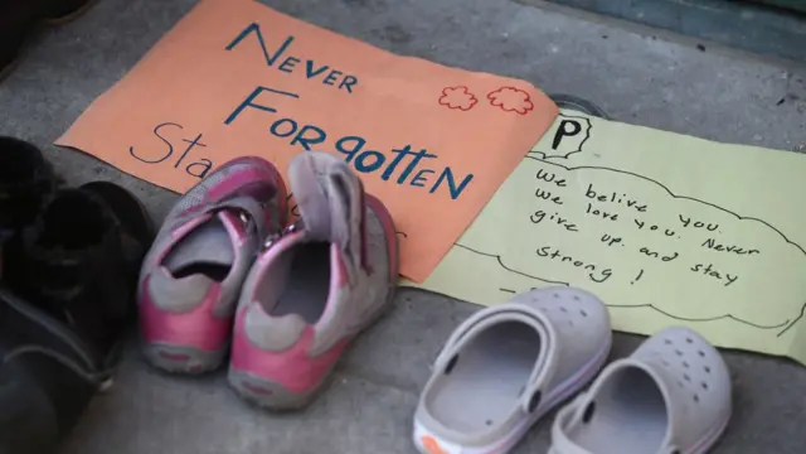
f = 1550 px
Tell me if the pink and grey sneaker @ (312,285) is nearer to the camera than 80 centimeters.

No

